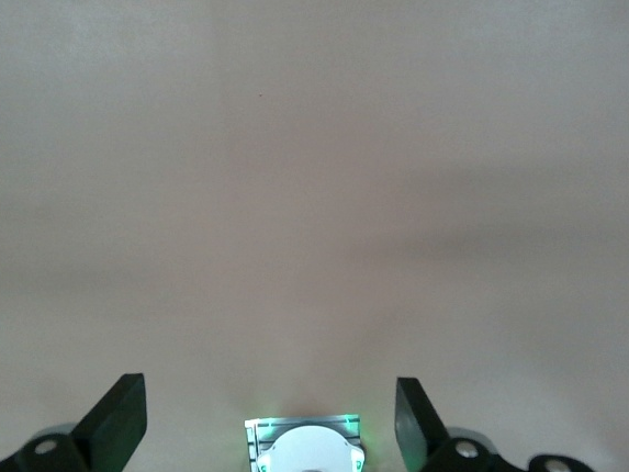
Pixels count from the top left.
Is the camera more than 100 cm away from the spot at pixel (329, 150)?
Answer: No
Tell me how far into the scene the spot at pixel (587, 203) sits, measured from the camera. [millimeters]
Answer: Approximately 625 mm
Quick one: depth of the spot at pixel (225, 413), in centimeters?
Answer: Approximately 72.7 cm
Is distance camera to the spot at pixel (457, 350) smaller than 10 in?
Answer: No
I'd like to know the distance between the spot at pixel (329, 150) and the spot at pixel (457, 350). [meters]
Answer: Approximately 0.392 m
